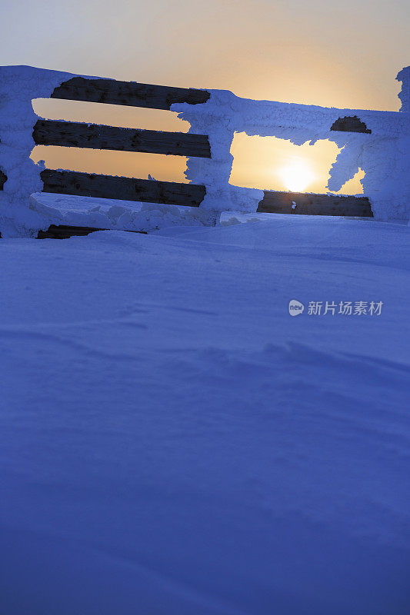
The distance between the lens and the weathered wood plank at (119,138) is 3.92m.
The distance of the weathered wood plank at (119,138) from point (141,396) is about 2.63m.
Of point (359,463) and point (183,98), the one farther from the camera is point (183,98).
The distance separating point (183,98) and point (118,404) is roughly 2.84m.
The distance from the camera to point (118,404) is 1.66m.
